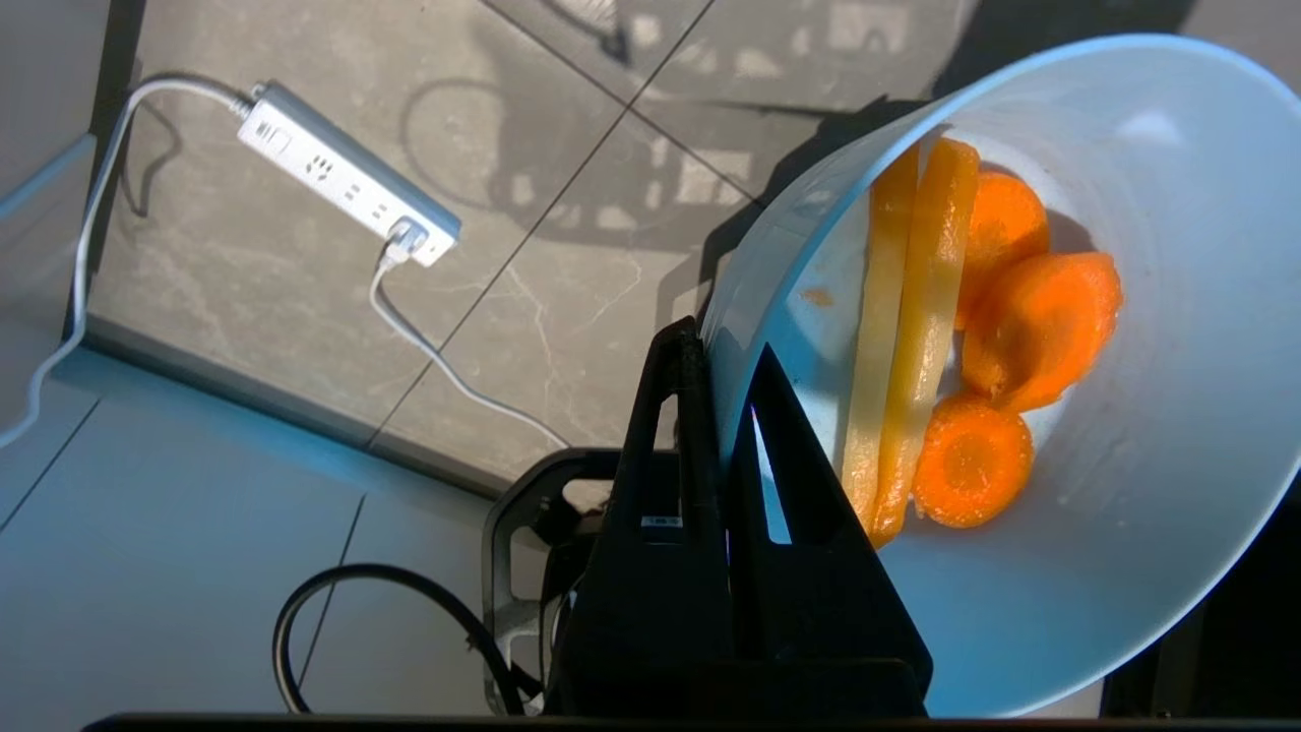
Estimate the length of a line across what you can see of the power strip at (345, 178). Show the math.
Physical span ≈ 6.2 cm
Opposite edges: (329, 201), (366, 150)
Apparent span = √((366 − 329)² + (201 − 150)²) = 63 px
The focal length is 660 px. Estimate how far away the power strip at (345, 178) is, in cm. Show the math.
Depth = focal length × physical span ÷ apparent span = 660 × 6.2 ÷ 63 = 65.0 cm
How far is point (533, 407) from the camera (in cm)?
93.2
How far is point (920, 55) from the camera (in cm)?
57.8
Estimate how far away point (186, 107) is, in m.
0.612
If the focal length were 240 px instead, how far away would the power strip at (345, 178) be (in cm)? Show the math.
Depth = focal length × physical span ÷ apparent span = 240 × 6.2 ÷ 63 = 23.6 cm
